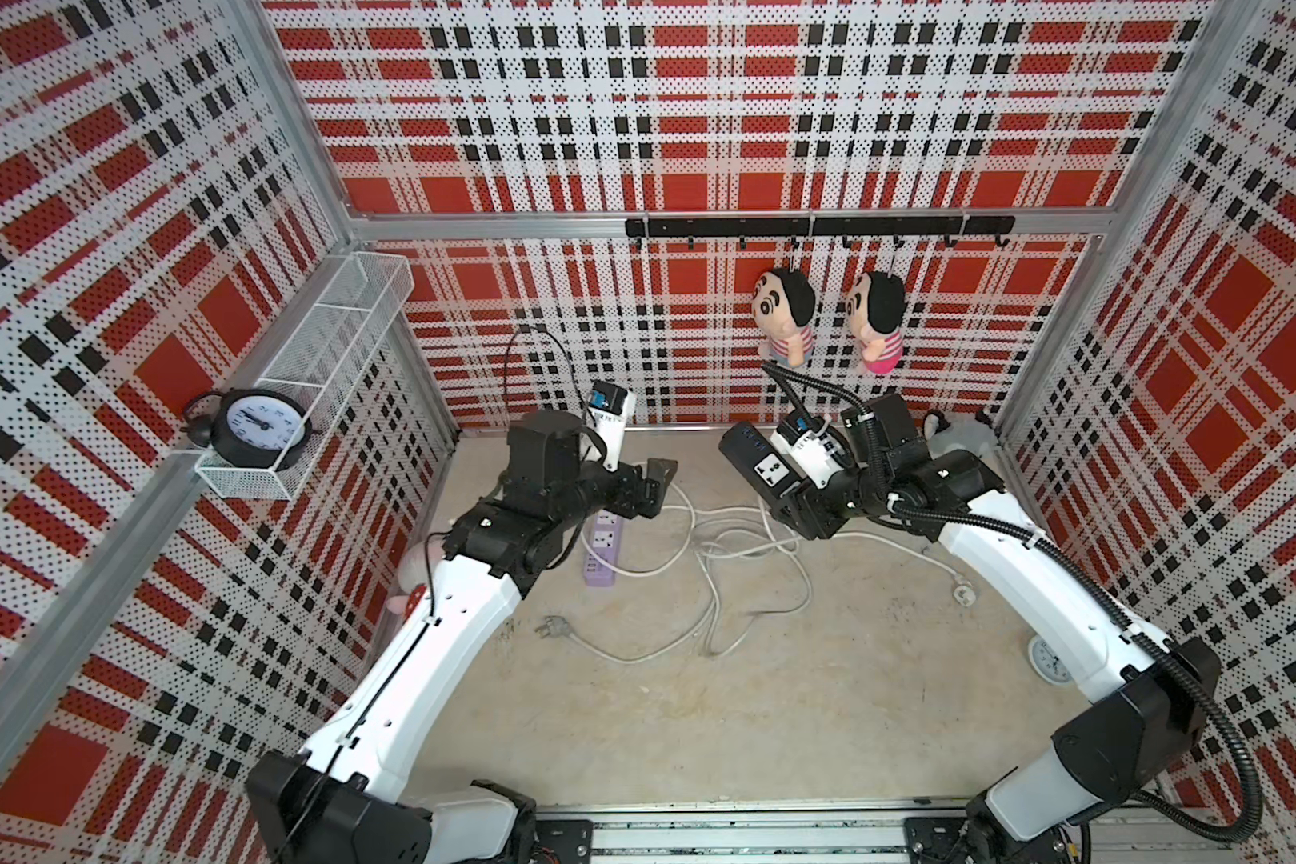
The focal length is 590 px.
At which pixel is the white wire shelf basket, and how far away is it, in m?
(367, 295), 0.902 m
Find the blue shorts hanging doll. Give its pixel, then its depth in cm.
(783, 302), 92.6 cm
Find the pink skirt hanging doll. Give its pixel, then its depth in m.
(876, 308), 0.942 m
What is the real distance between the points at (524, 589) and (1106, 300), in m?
1.03
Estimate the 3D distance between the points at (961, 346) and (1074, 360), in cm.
19.3
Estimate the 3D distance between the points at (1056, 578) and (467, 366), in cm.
105.6
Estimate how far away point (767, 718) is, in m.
0.86
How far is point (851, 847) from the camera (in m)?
0.76
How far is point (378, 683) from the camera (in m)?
0.43
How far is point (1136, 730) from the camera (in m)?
0.41
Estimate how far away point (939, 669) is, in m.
0.92
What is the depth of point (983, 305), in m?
1.06
